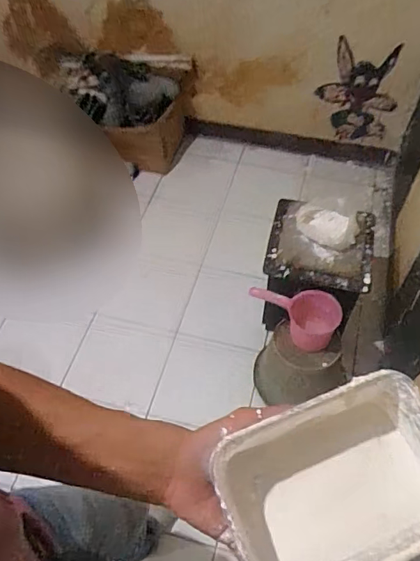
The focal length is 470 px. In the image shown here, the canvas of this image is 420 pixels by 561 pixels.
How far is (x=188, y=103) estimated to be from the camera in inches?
74.13

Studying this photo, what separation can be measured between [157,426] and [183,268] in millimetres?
1375

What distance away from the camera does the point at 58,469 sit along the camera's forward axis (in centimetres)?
39.1

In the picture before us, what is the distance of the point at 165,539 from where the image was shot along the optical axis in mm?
1250

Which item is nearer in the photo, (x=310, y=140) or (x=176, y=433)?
(x=176, y=433)

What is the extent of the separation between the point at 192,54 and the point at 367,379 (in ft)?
5.406

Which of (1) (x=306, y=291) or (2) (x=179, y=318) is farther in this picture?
(2) (x=179, y=318)

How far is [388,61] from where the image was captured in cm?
166.8

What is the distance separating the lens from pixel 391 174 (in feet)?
6.532

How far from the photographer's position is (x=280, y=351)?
4.502 ft

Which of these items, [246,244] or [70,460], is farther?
[246,244]

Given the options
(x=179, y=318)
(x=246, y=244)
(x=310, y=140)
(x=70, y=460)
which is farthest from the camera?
(x=310, y=140)

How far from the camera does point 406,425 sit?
0.370m

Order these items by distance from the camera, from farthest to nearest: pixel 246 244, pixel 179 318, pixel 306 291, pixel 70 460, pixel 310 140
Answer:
1. pixel 310 140
2. pixel 246 244
3. pixel 179 318
4. pixel 306 291
5. pixel 70 460

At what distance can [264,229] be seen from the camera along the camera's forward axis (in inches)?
72.78

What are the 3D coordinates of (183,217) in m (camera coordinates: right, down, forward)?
(-0.101, -0.243, 1.848)

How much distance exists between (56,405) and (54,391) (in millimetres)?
15

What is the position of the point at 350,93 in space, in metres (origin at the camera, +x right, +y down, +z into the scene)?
(0.528, -0.702, 1.776)

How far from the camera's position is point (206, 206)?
188.3cm

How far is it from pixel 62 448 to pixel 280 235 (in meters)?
1.038

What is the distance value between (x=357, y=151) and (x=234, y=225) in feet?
2.084

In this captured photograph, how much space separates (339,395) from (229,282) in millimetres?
1390

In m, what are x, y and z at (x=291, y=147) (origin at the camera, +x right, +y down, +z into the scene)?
(0.353, -0.576, 2.054)
